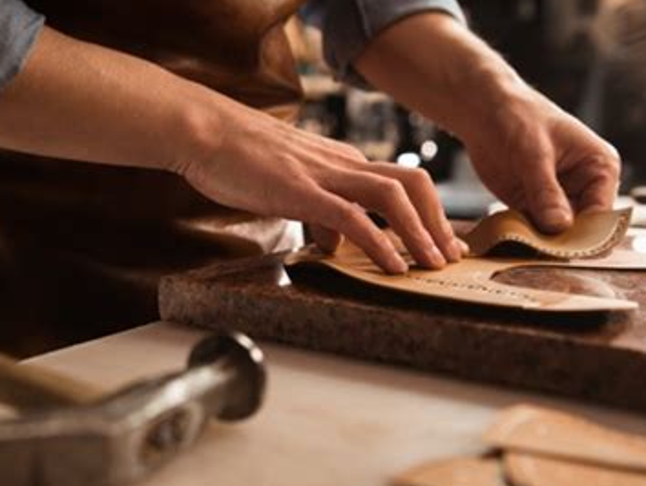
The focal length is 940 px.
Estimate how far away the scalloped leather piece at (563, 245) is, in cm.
94.0
